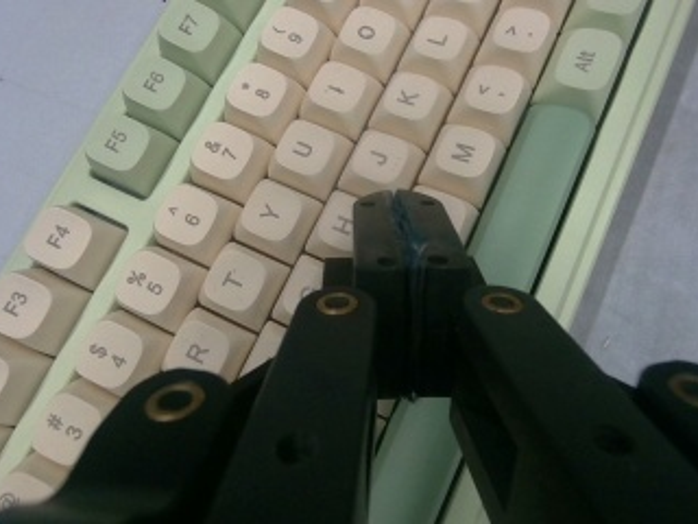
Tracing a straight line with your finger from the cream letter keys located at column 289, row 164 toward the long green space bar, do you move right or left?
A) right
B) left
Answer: A
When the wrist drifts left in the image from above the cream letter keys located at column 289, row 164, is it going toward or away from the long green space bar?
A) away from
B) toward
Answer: A
